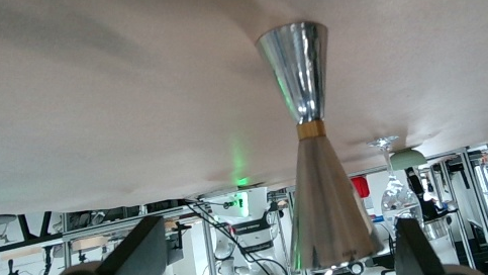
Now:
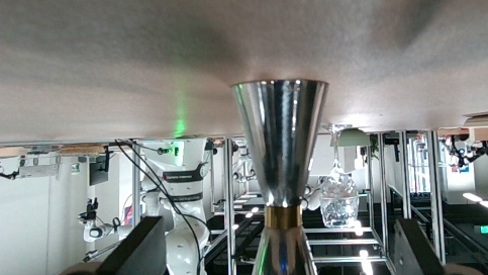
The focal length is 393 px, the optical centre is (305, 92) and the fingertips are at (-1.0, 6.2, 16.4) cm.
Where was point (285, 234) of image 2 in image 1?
[314, 144]
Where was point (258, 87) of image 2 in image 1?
[274, 34]
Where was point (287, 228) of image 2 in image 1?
[315, 140]
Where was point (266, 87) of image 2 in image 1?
[281, 33]
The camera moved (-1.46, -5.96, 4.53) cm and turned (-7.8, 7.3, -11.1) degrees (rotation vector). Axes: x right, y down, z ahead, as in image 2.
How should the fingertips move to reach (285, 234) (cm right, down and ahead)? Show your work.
Same point in image 1: (314, 144)
Lens distortion: small
Without the rotation = (314, 144) rotated by (7.8, -7.3, 11.1) degrees = (259, 87)
Disparity in y = 87 - 234 = -147 px
Pixels from centre = 87 - 92 = -5 px
Depth = (focal length · move down - pixels from centre · move ahead) / disparity = (393 · (-5.96) - (-5) · 4.53) / (-147) = (-2342.28 - (-22.65)) / (-147) = -2319.63 / (-147) = 15.8 cm
Right of the camera = (x - centre x) · depth / focal length = (285 - 305) · 15.8 / 393 = -0.8 cm
Down from the camera = (y - centre y) · depth / focal length = (234 - 92) · 15.8 / 393 = 5.7 cm
From the fingertips = (right, down, depth) - fingertips = (-0.8, 5.7, 15.8) - (-1.0, 6.2, 16.4) = (0.2, -0.5, -0.6) cm
Would the fingertips close on that exact spot? yes
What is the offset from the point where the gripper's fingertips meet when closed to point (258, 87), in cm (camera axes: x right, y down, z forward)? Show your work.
Same point in image 1: (274, 34)
Lens distortion: small
Without the rotation = (274, 34) rotated by (7.8, -7.3, 11.1) degrees = (239, -34)
Disparity in y = -34 - 87 = -121 px
Pixels from centre = -34 - 92 = -126 px
Depth = (focal length · move down - pixels from centre · move ahead) / disparity = (393 · (-5.96) - (-126) · 4.53) / (-121) = (-2342.28 - (-570.78)) / (-121) = -1771.5 / (-121) = 14.6 cm
Right of the camera = (x - centre x) · depth / focal length = (258 - 305) · 14.6 / 393 = -1.7 cm
Down from the camera = (y - centre y) · depth / focal length = (87 - 92) · 14.6 / 393 = -0.2 cm
From the fingertips = (right, down, depth) - fingertips = (-1.7, -0.2, 14.6) - (-1.0, 6.2, 16.4) = (-0.7, -6.4, -1.8) cm
Would the fingertips close on that exact spot? no
